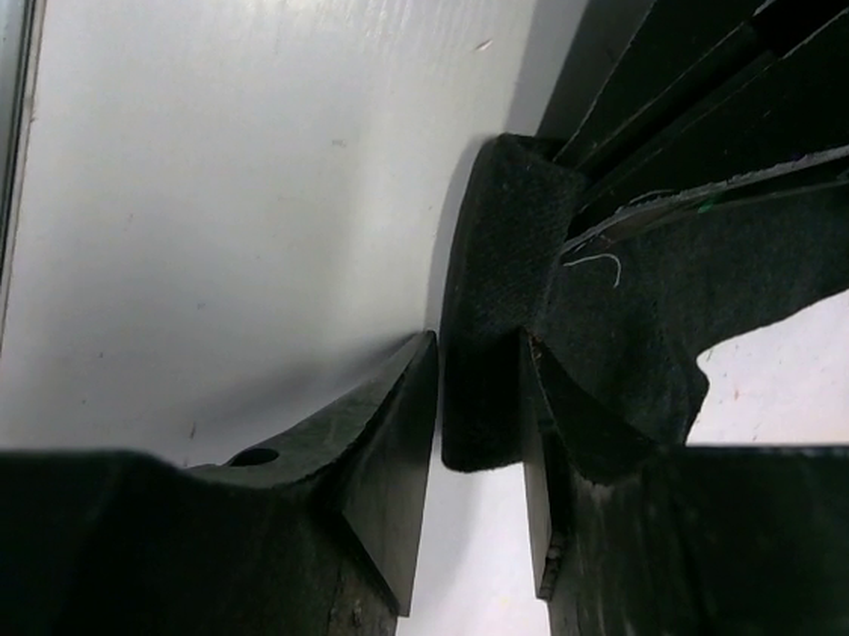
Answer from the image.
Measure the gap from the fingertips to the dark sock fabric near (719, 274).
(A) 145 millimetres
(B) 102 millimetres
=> B
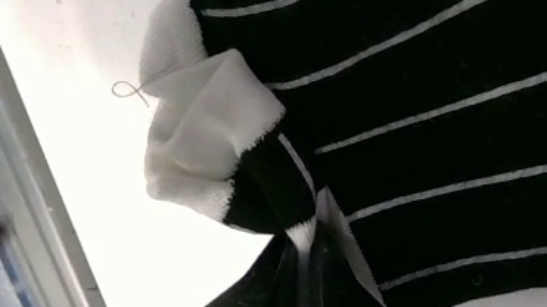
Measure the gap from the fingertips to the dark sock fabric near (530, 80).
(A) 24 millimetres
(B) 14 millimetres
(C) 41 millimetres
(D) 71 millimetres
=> D
